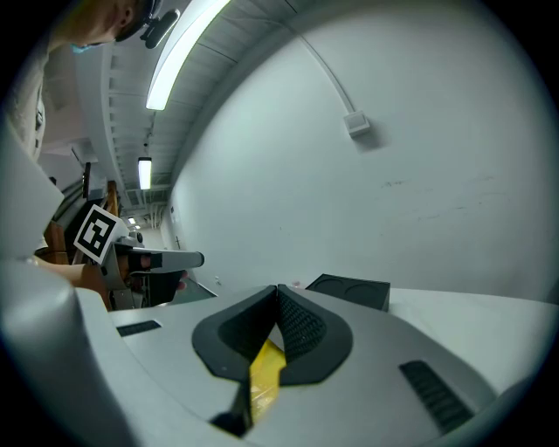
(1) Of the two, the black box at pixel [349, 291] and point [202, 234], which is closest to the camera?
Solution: The black box at pixel [349, 291].
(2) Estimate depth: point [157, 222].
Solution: 150.6 in.
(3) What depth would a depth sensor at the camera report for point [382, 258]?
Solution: 18.2 in.
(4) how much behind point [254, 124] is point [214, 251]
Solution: 27.0 in.
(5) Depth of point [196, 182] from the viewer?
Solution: 57.9 in.
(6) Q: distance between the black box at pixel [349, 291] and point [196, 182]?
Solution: 72.0 in.
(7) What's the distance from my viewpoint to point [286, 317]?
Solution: 3.3 in.
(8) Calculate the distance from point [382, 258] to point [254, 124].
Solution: 41.0 in.
